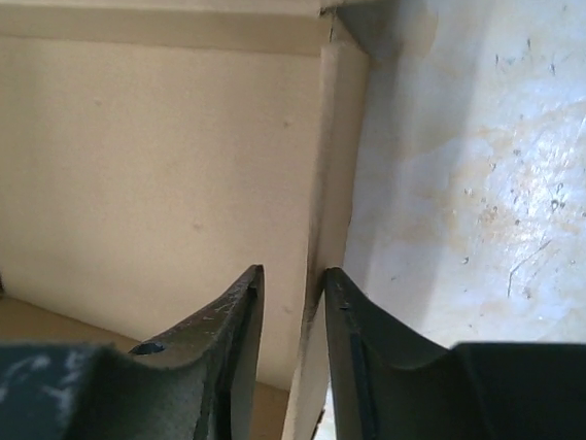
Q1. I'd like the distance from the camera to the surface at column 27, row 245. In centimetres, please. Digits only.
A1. 27.5

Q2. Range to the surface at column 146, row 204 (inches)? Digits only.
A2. 9.0

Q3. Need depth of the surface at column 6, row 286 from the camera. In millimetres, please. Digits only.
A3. 298

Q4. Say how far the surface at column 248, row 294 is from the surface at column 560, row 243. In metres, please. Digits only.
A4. 0.135

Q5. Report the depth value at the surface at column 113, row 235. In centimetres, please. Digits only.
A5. 24.5

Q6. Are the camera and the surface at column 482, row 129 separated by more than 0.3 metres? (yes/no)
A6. No.

